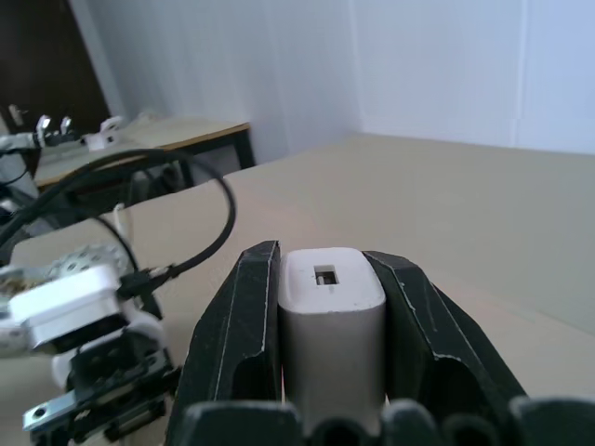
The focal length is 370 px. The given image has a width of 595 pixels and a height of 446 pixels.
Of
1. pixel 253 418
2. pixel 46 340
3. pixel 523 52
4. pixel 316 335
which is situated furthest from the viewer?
pixel 523 52

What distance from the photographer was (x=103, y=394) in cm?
19.6

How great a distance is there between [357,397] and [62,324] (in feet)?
0.520

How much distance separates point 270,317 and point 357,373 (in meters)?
0.025

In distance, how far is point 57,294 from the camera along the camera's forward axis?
17.6 cm

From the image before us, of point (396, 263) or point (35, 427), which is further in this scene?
point (35, 427)

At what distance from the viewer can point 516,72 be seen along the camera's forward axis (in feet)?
1.877

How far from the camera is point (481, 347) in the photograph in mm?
61

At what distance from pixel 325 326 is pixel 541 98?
0.651 meters

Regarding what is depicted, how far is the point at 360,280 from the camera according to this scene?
7.9cm

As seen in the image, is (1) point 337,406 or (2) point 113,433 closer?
(1) point 337,406

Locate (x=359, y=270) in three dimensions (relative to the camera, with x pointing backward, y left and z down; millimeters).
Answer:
(-83, -15, 11)

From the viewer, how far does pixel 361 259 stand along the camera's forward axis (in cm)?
8.8

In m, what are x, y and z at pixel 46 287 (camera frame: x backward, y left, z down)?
(-0.178, 0.120, 0.032)

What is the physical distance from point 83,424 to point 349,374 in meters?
0.193

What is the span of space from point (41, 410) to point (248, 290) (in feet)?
0.653

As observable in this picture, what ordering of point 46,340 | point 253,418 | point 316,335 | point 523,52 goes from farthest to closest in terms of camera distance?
point 523,52, point 46,340, point 316,335, point 253,418

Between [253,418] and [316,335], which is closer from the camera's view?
[253,418]

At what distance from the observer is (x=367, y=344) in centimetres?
7.3

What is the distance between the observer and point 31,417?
19.0 centimetres

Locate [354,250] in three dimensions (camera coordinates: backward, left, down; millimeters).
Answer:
(-93, -16, 7)

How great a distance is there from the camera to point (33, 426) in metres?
0.188

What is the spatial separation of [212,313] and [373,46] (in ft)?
2.743
